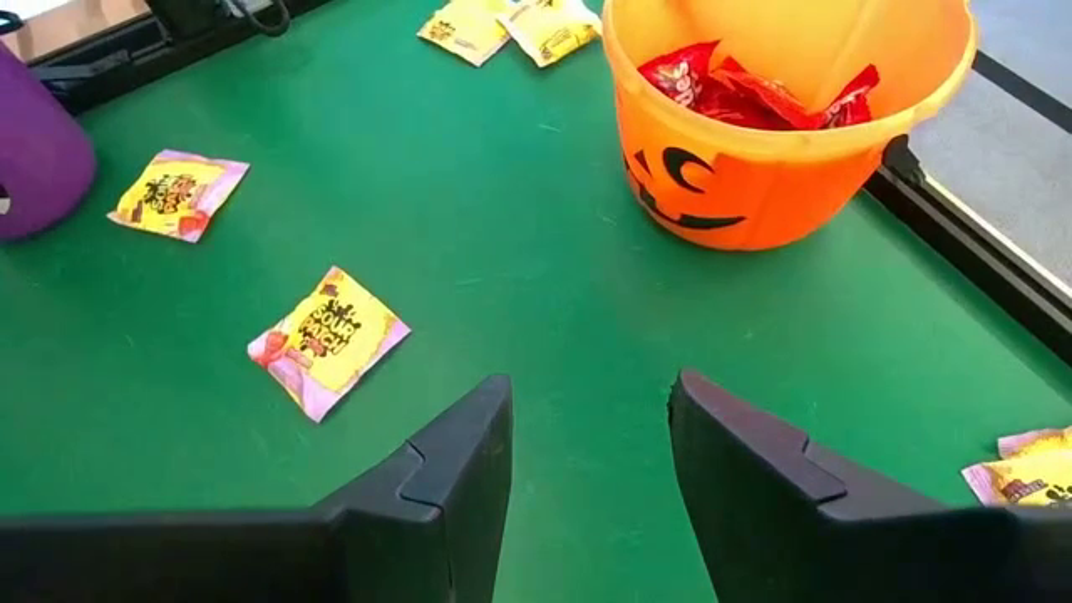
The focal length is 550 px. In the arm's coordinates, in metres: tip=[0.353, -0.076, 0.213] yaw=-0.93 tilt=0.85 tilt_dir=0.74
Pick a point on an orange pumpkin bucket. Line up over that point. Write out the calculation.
Orange pumpkin bucket: at (742, 186)
Where the gripper would land: (608, 517)
Offset right in the picture ≈ 0.077 m
Offset up in the picture ≈ 0.150 m
Picture right, in the arm's axes = (cos(yaw), sin(yaw)) = (cos(-0.93), sin(-0.93)) = (0.598, -0.802)
Picture up, in the arm's axes = (-sin(yaw), cos(yaw)) = (0.802, 0.598)
Move = offset right * picture right + offset up * picture up = 0.077 * (0.598, -0.802) + 0.150 * (0.802, 0.598) = (0.166, 0.028) m
Goal = tip + move = (0.353, -0.076) + (0.166, 0.028) = (0.519, -0.048) m
Distance to move = sqrt(0.166^2 + 0.028^2) = 0.168 m
Lined up before moving (within 0.02 m)? 0.168 >= 0.02, so no
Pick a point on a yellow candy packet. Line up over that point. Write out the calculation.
Yellow candy packet: at (553, 25)
Where the gripper would land: (608, 517)
Offset right in the picture ≈ -0.028 m
Offset up in the picture ≈ 0.398 m
Picture right, in the arm's axes = (cos(yaw), sin(yaw)) = (cos(-0.93), sin(-0.93)) = (0.598, -0.802)
Picture up, in the arm's axes = (-sin(yaw), cos(yaw)) = (0.802, 0.598)
Move = offset right * picture right + offset up * picture up = -0.028 * (0.598, -0.802) + 0.398 * (0.802, 0.598) = (0.302, 0.260) m
Goal = tip + move = (0.353, -0.076) + (0.302, 0.260) = (0.655, 0.184) m
Distance to move = sqrt(0.302^2 + 0.260^2) = 0.399 m
Lined up before moving (within 0.02 m)? 0.399 >= 0.02, so no
